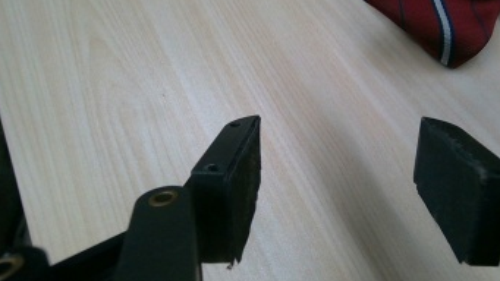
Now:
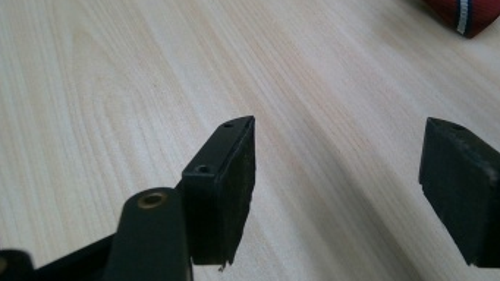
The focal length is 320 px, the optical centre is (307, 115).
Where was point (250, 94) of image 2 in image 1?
[249, 109]
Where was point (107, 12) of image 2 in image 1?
[121, 21]
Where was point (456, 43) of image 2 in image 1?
[440, 72]
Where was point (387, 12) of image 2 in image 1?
[379, 37]
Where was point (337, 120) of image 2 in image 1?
[326, 139]
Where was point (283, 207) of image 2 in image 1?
[274, 214]
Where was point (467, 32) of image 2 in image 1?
[449, 64]
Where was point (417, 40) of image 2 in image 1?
[404, 67]
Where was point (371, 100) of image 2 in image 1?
[358, 122]
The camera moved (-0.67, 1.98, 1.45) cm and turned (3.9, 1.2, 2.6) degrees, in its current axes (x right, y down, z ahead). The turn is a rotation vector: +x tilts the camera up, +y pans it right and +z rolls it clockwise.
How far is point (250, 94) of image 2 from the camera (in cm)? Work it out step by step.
Same point in image 1: (249, 109)
Lens distortion: small
With the camera's turn undone = (249, 109) rotated by (-3.9, -1.2, -2.6) degrees = (242, 134)
Parallax in y = 134 - 94 = 40 px
Pixels from centre = 134 - 115 = 19 px
Depth = (focal length · move down - pixels from centre · move ahead) / parallax = (320 · 1.98 - 19 · 1.45) / 40 = (633.6 - 27.55) / 40 = 606.05 / 40 = 15.2 cm
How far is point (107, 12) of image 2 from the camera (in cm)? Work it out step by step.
Same point in image 1: (121, 21)
Lens distortion: small
With the camera's turn undone = (121, 21) rotated by (-3.9, -1.2, -2.6) degrees = (112, 52)
Parallax in y = 52 - 12 = 40 px
Pixels from centre = 52 - 115 = -63 px
Depth = (focal length · move down - pixels from centre · move ahead) / parallax = (320 · 1.98 - (-63) · 1.45) / 40 = (633.6 - (-91.35)) / 40 = 724.95 / 40 = 18.1 cm
